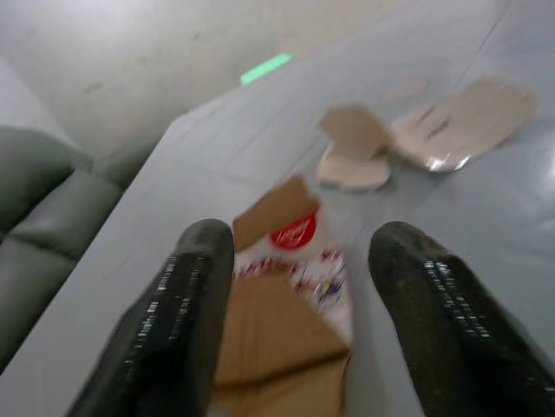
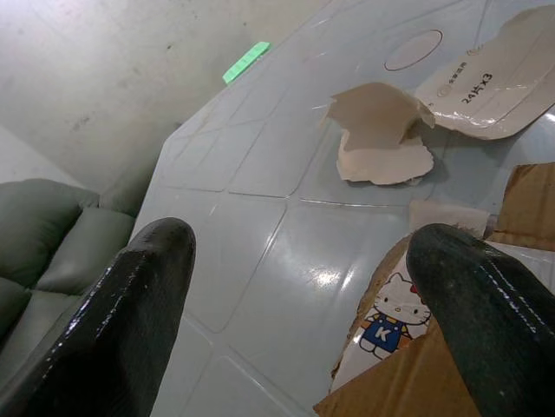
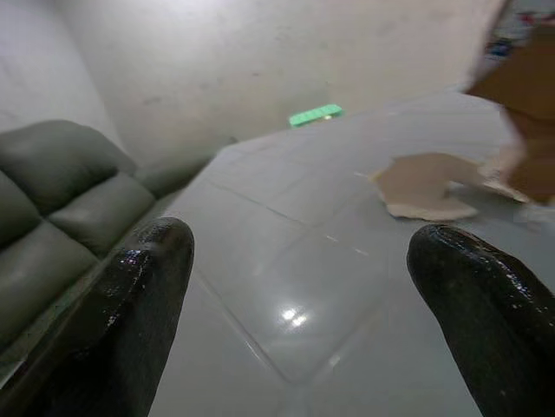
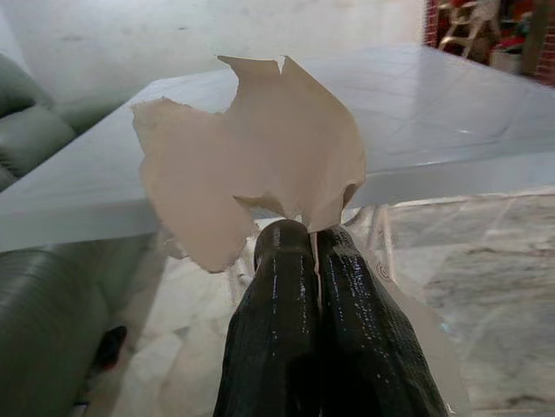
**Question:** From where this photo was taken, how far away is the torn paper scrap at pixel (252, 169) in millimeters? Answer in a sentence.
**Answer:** The depth of the torn paper scrap at pixel (252, 169) is 118 mm.

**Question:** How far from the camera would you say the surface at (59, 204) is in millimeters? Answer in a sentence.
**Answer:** The surface at (59, 204) is at a depth of 387 mm.

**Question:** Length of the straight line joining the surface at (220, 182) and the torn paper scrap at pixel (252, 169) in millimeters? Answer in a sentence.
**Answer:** A straight line from the surface at (220, 182) to the torn paper scrap at pixel (252, 169) would be 13 mm long.

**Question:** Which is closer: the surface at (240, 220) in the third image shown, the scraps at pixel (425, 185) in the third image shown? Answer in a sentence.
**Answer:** For the surface at (240, 220) in the third image shown versus the scraps at pixel (425, 185) in the third image shown, closer to the camera is the scraps at pixel (425, 185) in the third image shown.

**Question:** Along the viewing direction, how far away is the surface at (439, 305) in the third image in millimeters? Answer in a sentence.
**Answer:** The distance between the camera and the surface at (439, 305) in the third image comes out to 88 mm.

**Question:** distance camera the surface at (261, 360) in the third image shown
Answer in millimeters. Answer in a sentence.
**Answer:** From the lens, the surface at (261, 360) in the third image shown is about 201 mm away.

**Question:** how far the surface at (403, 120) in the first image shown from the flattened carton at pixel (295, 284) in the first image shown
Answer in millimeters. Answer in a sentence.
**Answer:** A straight line from the surface at (403, 120) in the first image shown to the flattened carton at pixel (295, 284) in the first image shown would be 173 mm long.

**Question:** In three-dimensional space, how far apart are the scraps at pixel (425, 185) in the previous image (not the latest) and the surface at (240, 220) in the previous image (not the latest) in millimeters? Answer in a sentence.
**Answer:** Between the scraps at pixel (425, 185) in the previous image (not the latest) and the surface at (240, 220) in the previous image (not the latest), the distance is 205 mm.

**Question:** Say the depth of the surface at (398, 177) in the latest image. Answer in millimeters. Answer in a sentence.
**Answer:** The scene depth at the surface at (398, 177) in the latest image is 342 mm.

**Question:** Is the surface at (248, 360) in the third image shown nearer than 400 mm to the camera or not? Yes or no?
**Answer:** yes

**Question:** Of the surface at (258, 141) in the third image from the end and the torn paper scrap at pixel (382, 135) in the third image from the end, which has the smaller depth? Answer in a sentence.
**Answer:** Of the surface at (258, 141) in the third image from the end and the torn paper scrap at pixel (382, 135) in the third image from the end, the shallower in depth is the torn paper scrap at pixel (382, 135) in the third image from the end.

